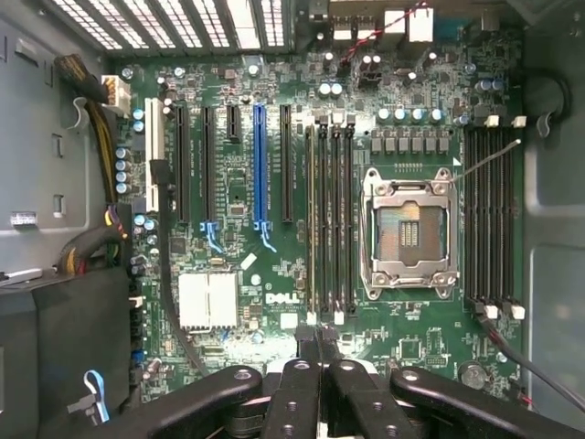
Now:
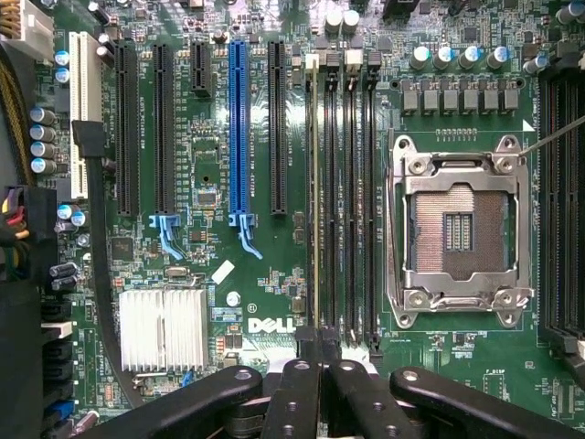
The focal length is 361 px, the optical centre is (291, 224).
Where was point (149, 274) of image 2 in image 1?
[197, 263]
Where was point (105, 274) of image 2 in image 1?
[167, 263]
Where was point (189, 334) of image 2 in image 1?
[226, 303]
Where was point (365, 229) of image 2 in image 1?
[346, 231]
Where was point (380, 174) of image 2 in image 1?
[356, 194]
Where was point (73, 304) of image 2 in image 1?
[143, 284]
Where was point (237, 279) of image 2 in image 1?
[258, 266]
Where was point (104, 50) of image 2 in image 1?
[168, 110]
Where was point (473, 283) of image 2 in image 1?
[419, 269]
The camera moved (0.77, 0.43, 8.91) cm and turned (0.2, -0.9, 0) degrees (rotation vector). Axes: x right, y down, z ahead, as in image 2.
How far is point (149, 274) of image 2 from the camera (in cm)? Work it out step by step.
Match in image 1: (197, 263)
Lens distortion: small
Corrected for the turn = (197, 263) rotated by (-0.2, 0.9, 0) degrees = (203, 264)
Shift in x = 203 - 149 = 54 px
Pixels from centre = 203 - 291 = -88 px
Depth = (focal length × move right - pixels from centre × move ahead) / shift = (361 × 0.77 - (-88) × 8.91) / 54 = (277.97 - (-784.08)) / 54 = 1062.05 / 54 = 19.7 cm
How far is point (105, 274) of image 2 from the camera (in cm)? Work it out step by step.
Match in image 1: (167, 263)
Lens distortion: small
Corrected for the turn = (167, 263) rotated by (-0.2, 0.9, 0) degrees = (173, 264)
Shift in x = 173 - 105 = 68 px
Pixels from centre = 173 - 291 = -118 px
Depth = (focal length × move right - pixels from centre × move ahead) / shift = (361 × 0.77 - (-118) × 8.91) / 68 = (277.97 - (-1051.38)) / 68 = 1329.35 / 68 = 19.5 cm
